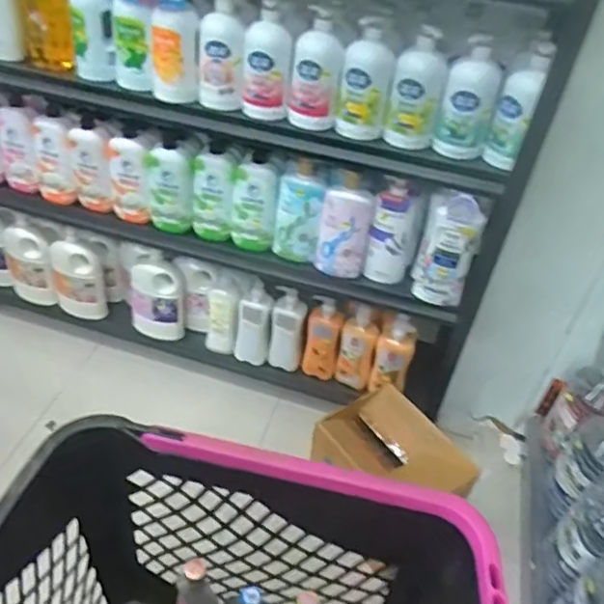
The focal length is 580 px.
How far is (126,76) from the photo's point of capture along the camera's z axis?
1.213 m

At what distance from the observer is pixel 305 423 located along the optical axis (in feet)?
5.559

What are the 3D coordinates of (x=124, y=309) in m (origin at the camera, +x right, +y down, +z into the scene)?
(-0.535, 0.022, 1.756)

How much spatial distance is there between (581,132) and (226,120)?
2.275 ft

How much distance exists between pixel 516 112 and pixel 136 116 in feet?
2.584

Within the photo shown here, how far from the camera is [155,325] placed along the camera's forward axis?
167.6cm

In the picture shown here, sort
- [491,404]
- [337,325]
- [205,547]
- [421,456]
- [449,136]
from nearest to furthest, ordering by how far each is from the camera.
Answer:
[205,547] → [449,136] → [421,456] → [337,325] → [491,404]

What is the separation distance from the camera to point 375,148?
1161 millimetres

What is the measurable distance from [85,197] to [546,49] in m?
1.089

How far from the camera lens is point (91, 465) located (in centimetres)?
76.2

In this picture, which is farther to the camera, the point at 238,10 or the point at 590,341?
the point at 590,341

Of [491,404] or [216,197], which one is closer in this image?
[216,197]

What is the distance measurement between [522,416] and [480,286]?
546 millimetres

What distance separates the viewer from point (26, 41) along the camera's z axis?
1.197 meters

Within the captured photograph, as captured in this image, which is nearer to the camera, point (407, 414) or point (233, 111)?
point (233, 111)

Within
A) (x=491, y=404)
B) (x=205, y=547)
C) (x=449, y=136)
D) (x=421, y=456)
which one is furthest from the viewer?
(x=491, y=404)

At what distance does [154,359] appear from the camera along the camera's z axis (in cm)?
176.7

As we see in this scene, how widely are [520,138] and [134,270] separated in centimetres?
105.8

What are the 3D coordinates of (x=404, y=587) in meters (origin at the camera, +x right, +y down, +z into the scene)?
(0.147, 0.409, 0.833)

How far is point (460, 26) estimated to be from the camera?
3.896ft

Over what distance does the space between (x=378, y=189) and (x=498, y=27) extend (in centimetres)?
38.9

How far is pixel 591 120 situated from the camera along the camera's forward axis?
1033 millimetres

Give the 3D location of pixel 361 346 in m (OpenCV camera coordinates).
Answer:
(0.156, 0.118, 1.530)
